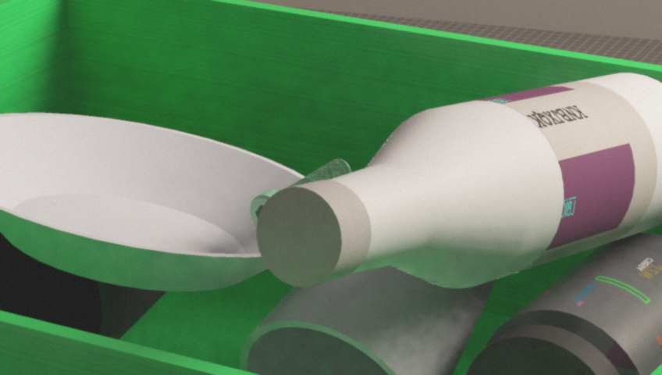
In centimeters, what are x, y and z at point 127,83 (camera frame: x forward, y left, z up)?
(106.7, 8.9, 4.6)

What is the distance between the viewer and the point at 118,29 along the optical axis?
3.474 ft

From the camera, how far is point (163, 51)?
1.050 meters

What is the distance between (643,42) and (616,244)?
9.293 feet

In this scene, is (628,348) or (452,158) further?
(628,348)

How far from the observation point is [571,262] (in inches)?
38.38

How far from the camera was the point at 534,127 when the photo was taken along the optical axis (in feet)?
2.635

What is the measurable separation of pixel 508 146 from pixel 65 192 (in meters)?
0.209

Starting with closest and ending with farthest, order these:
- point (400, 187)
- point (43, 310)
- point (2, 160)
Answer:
point (400, 187) < point (2, 160) < point (43, 310)

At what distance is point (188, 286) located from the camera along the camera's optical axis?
0.847m

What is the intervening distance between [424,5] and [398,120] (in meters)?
2.852

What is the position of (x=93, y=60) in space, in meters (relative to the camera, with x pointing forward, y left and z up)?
(1.073, 0.105, 0.056)

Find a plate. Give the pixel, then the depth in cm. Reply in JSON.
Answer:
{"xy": [132, 201], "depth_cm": 92.7}

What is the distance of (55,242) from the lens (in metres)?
0.825

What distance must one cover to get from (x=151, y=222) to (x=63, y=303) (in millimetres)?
103

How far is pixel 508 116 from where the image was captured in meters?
0.800

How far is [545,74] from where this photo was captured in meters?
0.952

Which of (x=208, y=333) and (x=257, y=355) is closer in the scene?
(x=257, y=355)
